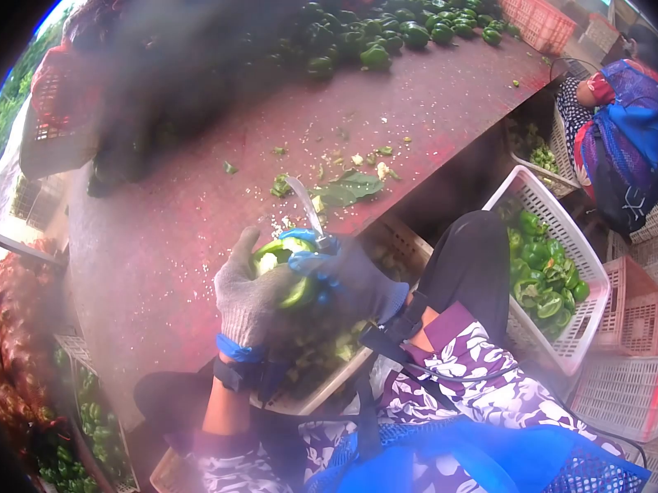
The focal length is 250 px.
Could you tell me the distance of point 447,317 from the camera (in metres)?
0.28

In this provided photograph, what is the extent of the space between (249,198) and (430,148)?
1.248 ft

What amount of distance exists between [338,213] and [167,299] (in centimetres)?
38.7

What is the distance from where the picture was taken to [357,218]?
0.44 m

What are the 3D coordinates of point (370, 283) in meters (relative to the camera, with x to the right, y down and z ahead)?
(0.047, 0.042, 0.284)

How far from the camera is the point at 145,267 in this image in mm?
474

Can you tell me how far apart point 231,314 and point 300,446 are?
0.26 metres

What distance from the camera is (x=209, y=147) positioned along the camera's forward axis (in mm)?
549

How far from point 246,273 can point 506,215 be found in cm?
73.0

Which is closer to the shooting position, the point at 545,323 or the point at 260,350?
the point at 260,350

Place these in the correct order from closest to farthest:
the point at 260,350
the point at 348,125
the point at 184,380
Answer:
the point at 260,350 < the point at 184,380 < the point at 348,125

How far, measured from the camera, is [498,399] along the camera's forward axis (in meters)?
0.21

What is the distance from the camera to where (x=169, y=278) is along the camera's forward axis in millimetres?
454

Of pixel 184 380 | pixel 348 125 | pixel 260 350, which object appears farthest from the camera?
pixel 348 125

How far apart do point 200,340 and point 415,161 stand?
536 mm

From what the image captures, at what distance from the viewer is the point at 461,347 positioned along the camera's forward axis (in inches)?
9.95

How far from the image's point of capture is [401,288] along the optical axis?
28.8 cm

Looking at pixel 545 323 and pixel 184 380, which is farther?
pixel 545 323

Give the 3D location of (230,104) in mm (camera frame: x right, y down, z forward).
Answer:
(-277, -394, 583)

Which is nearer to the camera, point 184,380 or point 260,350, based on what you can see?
point 260,350

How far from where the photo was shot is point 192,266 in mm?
455

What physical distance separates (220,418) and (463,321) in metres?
0.32

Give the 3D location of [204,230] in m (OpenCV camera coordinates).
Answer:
(-0.258, -0.036, 0.478)
